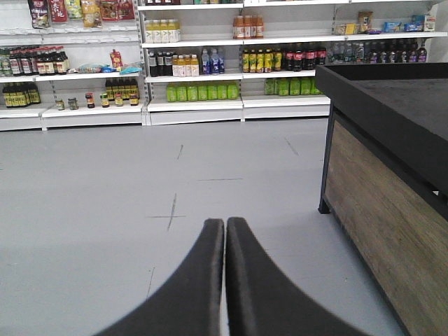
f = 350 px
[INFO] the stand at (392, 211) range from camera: 1.08 metres.
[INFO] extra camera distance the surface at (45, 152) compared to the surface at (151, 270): 1.23 metres.
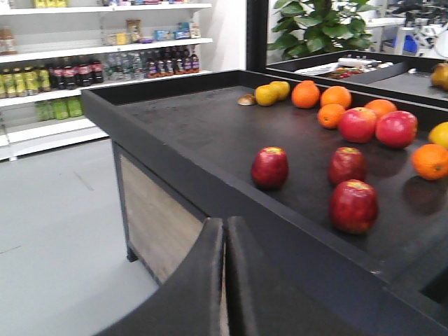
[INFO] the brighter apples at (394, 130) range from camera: 0.84 metres.
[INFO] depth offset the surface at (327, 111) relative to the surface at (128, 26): -2.05 metres.
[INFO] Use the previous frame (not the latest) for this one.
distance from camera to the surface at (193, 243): 1.60 metres.
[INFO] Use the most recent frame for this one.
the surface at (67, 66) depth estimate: 2.78 metres.
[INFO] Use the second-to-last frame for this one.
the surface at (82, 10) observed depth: 3.11 metres.
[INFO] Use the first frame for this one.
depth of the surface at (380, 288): 1.16 metres.
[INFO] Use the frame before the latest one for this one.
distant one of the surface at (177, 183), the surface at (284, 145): The surface at (284, 145).
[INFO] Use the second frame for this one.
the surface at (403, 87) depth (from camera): 1.47 metres.
